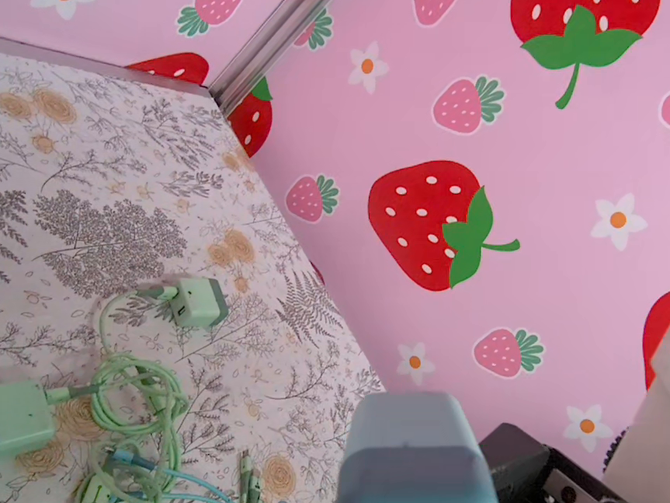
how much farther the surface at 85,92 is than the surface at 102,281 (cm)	12.3
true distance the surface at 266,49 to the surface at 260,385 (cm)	48.0
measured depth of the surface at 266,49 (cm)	81.1
